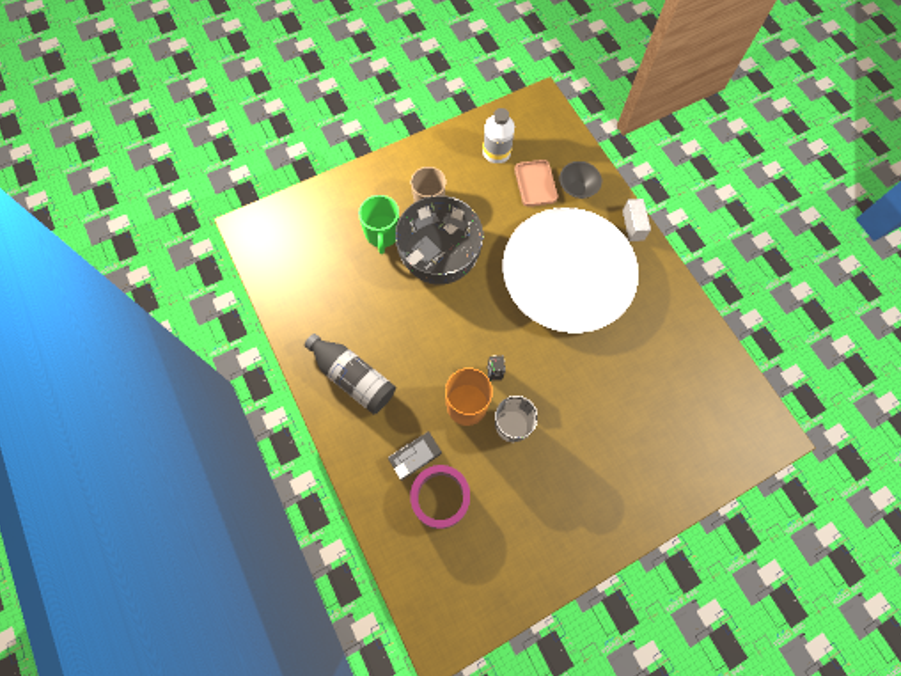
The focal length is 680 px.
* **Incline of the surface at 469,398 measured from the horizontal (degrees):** 1
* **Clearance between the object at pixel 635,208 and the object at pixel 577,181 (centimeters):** 6.1
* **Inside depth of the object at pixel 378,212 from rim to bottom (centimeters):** 7.3
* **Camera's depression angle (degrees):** 72
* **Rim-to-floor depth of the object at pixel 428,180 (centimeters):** 7.2
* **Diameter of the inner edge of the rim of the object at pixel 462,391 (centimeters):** 7.6
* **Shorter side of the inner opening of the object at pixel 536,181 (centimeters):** 6.6
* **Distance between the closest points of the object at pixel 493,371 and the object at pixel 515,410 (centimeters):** 5.1
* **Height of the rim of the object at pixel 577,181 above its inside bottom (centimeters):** 3.3
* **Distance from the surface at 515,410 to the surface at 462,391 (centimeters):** 10.2
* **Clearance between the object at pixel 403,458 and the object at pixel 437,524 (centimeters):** 1.2
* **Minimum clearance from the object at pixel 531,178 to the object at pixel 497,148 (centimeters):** 2.5
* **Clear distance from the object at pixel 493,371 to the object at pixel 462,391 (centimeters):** 2.0
